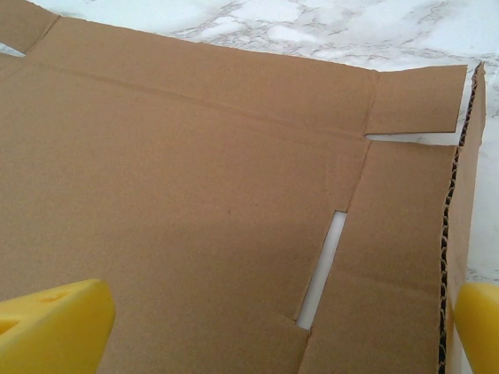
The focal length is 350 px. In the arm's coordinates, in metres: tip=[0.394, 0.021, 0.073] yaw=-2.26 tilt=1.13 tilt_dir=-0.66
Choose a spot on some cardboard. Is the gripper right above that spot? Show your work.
Cardboard: pixel (180, 172)
Spot straight below the gripper: (293, 350)
Gap right in the picture ~ -0.062 m
Gap up in the picture ~ 0.090 m
Picture right, in the arm's axes = (cos(yaw), sin(yaw)) = (cos(-2.26), sin(-2.26)) = (-0.636, -0.772)
Picture up, in the arm's axes = (-sin(yaw), cos(yaw)) = (0.772, -0.636)
Move = gap right * picture right + gap up * picture up = -0.062 * (-0.636, -0.772) + 0.090 * (0.772, -0.636) = (0.109, -0.009) m
Target = tip + move = (0.394, 0.021) + (0.109, -0.009) = (0.503, 0.012) m
Length of the move = sqrt(0.109**2 + (-0.009)**2) = 0.109 m
Lined up (within 0.02 m)? 0.109 >= 0.02, so no
